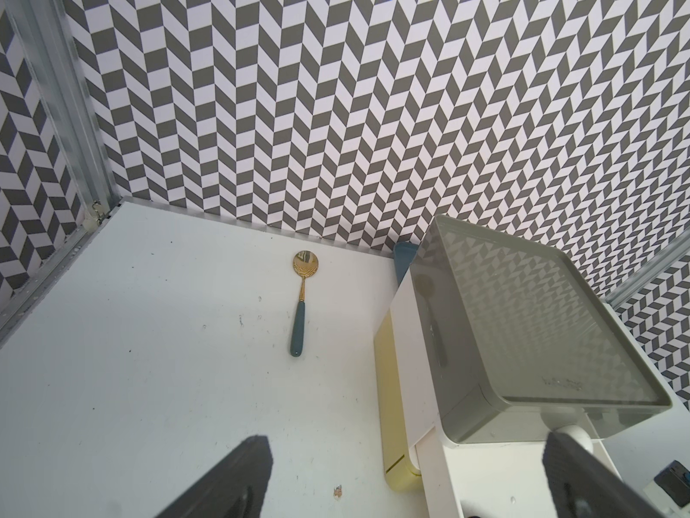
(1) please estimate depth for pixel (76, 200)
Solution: 19.3 in
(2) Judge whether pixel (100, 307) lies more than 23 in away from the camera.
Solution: no
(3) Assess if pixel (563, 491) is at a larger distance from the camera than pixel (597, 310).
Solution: no
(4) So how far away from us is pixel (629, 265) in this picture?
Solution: 26.5 in
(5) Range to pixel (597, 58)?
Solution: 15.8 in
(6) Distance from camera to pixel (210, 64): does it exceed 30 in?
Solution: no
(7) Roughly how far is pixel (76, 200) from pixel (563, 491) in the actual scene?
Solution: 24.3 in
